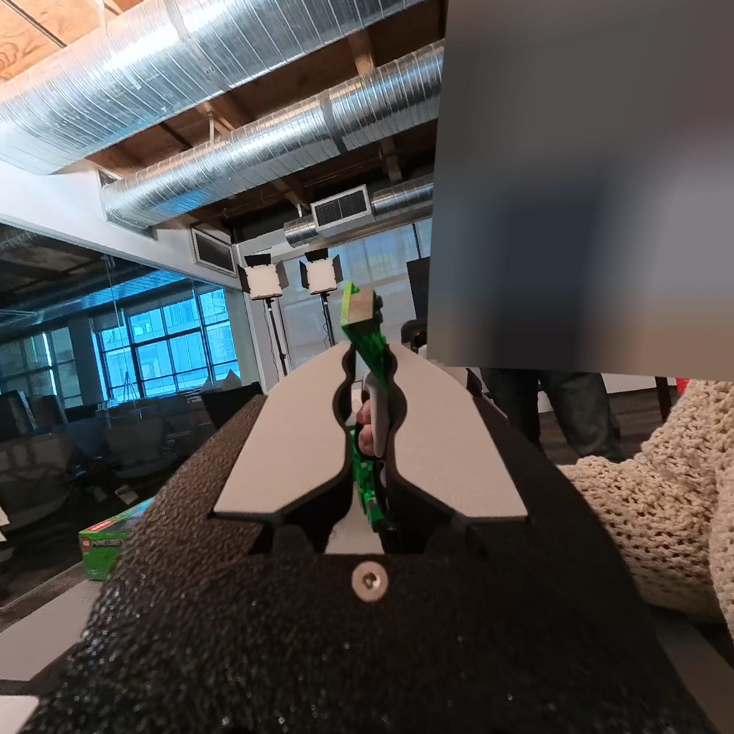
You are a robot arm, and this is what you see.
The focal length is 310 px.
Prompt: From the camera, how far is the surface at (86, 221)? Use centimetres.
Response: 253.4

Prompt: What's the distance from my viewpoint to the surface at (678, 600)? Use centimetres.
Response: 26.0

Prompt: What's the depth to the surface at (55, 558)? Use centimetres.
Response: 218.4

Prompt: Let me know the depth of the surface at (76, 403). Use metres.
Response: 4.459

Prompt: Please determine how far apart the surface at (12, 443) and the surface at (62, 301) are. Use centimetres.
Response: 254.5

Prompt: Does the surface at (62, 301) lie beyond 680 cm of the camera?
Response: No

